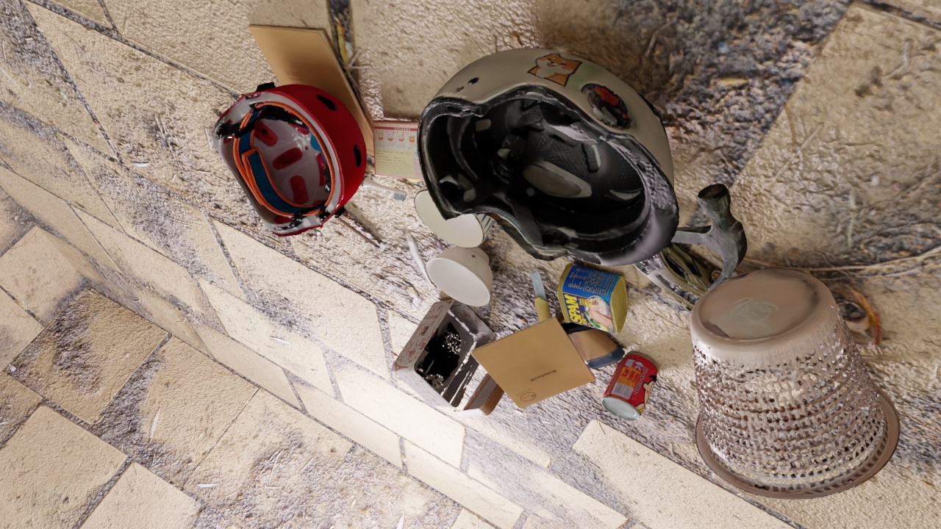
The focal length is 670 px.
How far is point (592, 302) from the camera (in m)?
0.959
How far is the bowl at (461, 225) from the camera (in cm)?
96.5
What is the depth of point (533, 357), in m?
1.112
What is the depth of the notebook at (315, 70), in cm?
98.0
